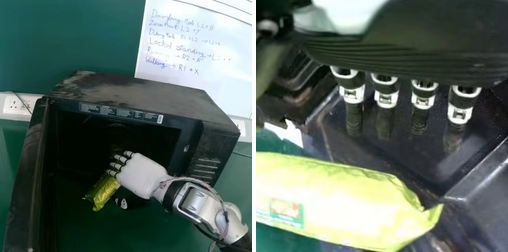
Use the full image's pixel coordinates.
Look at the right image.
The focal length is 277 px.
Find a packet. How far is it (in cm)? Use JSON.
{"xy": [322, 196], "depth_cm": 16.9}
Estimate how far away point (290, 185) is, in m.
0.171
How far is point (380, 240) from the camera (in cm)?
16.8
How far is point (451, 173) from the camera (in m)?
0.488
